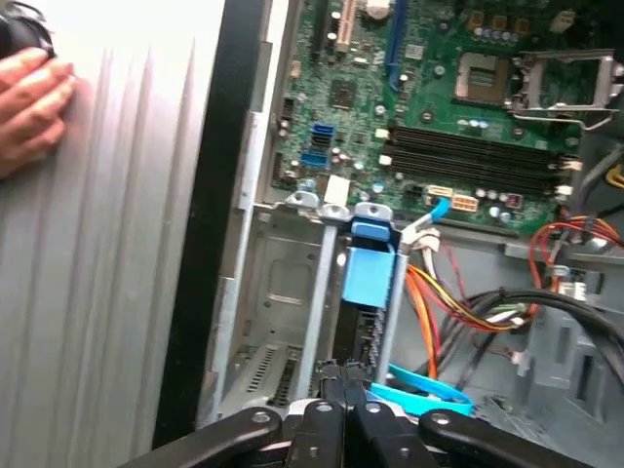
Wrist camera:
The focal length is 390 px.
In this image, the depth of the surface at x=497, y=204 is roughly 32.1 cm.
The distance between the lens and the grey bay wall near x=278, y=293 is 34.9 cm.
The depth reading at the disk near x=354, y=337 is 19.3 cm.
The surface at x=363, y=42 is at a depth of 32.6 cm.
